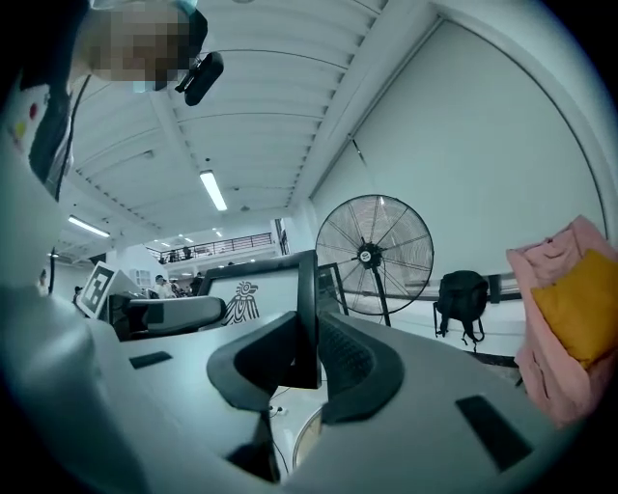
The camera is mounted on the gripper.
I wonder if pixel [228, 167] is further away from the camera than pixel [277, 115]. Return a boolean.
true
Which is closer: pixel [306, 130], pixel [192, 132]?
pixel [192, 132]
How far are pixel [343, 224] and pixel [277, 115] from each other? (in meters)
1.66
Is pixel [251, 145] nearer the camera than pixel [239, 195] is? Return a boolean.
true
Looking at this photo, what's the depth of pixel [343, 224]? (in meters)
1.03
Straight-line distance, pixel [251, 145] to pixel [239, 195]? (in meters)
1.38
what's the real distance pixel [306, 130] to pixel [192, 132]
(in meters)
1.55
